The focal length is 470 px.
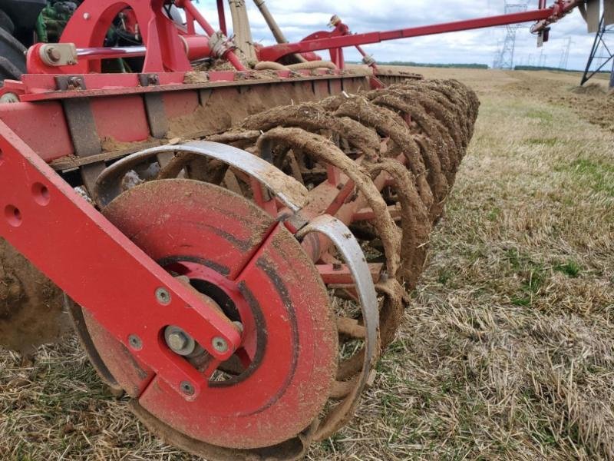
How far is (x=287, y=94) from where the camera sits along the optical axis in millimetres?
3066

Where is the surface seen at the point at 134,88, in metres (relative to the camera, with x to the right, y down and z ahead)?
(-0.66, -0.54, 1.78)

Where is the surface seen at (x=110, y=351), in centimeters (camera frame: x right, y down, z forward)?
(-61, 37, 144)

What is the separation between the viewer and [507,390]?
75.6 inches

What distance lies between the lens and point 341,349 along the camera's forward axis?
2176 mm

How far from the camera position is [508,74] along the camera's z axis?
1671 inches

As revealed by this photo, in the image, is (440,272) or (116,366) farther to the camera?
(440,272)

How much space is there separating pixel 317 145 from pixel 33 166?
75 centimetres

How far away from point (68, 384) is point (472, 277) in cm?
221

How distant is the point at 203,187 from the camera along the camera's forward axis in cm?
119

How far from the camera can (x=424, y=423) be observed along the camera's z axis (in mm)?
1785

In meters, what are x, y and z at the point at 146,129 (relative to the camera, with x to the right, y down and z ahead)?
(-0.66, -0.42, 1.93)

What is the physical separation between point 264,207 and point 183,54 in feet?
6.13

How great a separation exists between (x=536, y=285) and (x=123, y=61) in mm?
3437

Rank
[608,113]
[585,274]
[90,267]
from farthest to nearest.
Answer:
1. [608,113]
2. [585,274]
3. [90,267]

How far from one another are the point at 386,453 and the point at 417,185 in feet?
3.69

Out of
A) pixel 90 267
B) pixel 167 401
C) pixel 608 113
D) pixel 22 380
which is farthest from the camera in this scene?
pixel 608 113

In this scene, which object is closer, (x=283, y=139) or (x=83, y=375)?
(x=283, y=139)

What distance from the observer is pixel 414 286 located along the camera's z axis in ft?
6.56

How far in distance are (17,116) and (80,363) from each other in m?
1.15

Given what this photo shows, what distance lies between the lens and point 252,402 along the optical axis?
1.31m

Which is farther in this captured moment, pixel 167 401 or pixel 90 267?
pixel 167 401

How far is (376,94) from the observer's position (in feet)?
8.75
